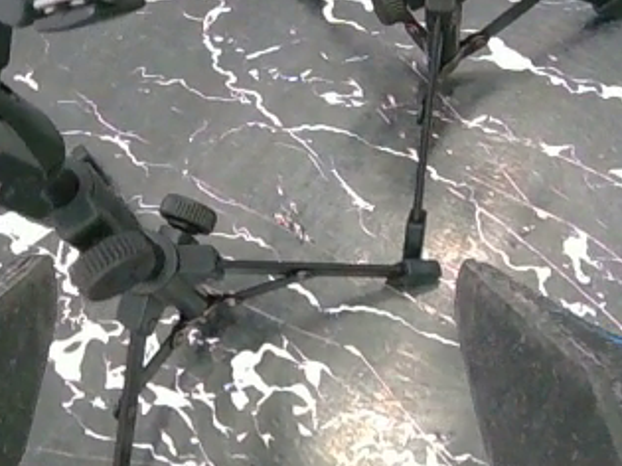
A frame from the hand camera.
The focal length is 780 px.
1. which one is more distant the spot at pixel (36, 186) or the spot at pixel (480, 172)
spot at pixel (480, 172)
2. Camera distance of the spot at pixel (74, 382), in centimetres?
35.0
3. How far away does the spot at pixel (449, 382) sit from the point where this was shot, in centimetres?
33.2
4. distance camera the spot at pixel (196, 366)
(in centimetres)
34.5
